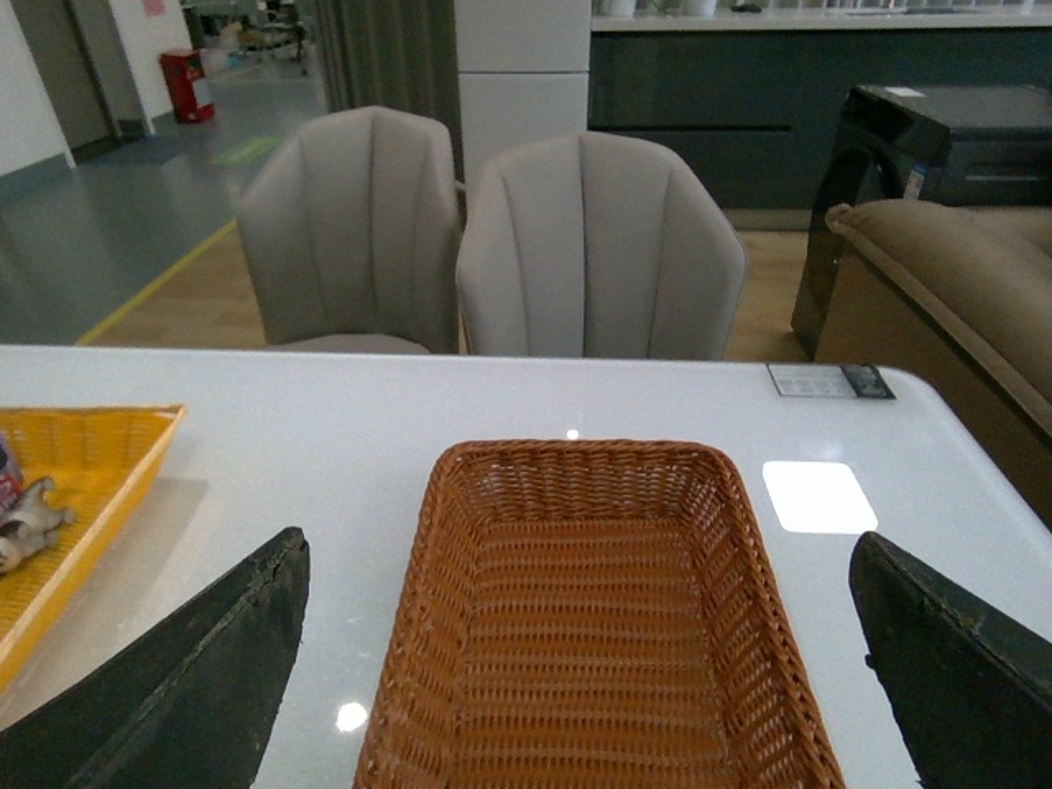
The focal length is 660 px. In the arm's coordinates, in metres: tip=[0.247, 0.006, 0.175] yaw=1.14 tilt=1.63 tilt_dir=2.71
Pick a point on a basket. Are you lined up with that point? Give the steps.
Basket: at (418, 627)
Where the gripper would land if it went straight down: below the image
Error right in the image ~ -0.084 m
Error up in the image ~ 0.223 m
Image right, in the arm's axes = (cos(yaw), sin(yaw)) = (cos(1.14), sin(1.14)) = (0.418, 0.909)
Image up, in the arm's axes = (-sin(yaw), cos(yaw)) = (-0.909, 0.418)
Move = error right * image right + error up * image up = -0.084 * (0.418, 0.909) + 0.223 * (-0.909, 0.418) = (-0.238, 0.017) m
Goal = tip + move = (0.247, 0.006) + (-0.238, 0.017) = (0.009, 0.023) m
Distance to move = sqrt((-0.238)**2 + 0.017**2) = 0.239 m
Lined up (within 0.02 m)? 0.239 >= 0.02, so no
